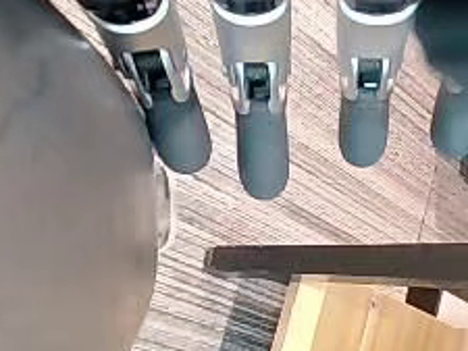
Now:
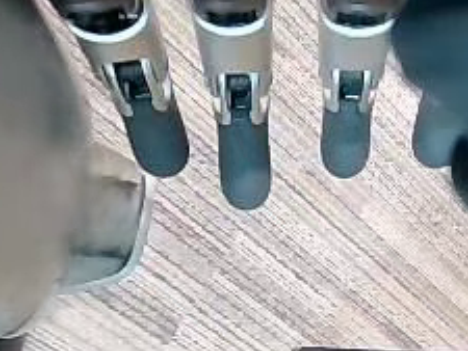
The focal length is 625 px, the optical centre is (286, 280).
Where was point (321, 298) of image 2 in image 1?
[223, 193]
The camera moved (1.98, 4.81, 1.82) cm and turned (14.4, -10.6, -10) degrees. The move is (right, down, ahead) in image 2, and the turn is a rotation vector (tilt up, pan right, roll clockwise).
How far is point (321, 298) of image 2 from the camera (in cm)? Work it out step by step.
Match in image 1: (223, 193)
Lens distortion: small
With the camera's turn undone = (223, 193) rotated by (-14.4, 10.6, 10) degrees = (341, 351)
Disparity in y = 351 - 298 = 53 px
Pixels from centre = 351 - 280 = 71 px
Depth = (focal length · move down - pixels from centre · move ahead) / disparity = (625 · 4.81 - 71 · 1.82) / 53 = (3006.25 - 129.22) / 53 = 2877.03 / 53 = 54.3 cm
